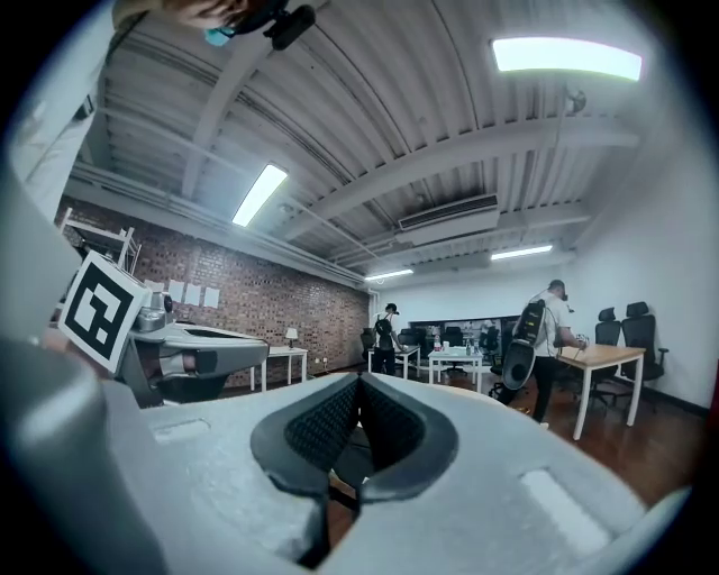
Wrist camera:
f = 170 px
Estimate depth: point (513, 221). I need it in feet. ~7.2 ft
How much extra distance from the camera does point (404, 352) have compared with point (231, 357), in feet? ~9.1 ft
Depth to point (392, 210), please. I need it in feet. ~8.5 ft
